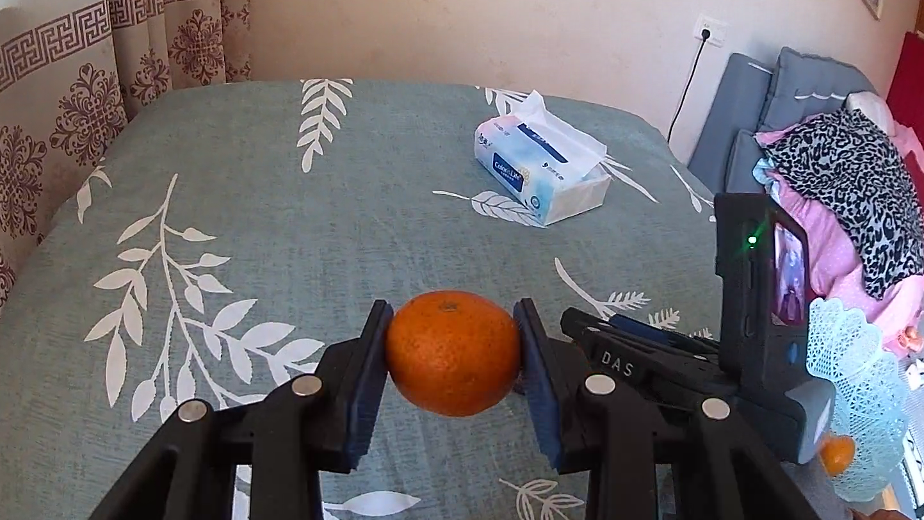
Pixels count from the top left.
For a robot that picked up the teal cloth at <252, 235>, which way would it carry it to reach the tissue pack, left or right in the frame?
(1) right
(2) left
1
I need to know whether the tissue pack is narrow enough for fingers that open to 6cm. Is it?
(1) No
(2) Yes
1
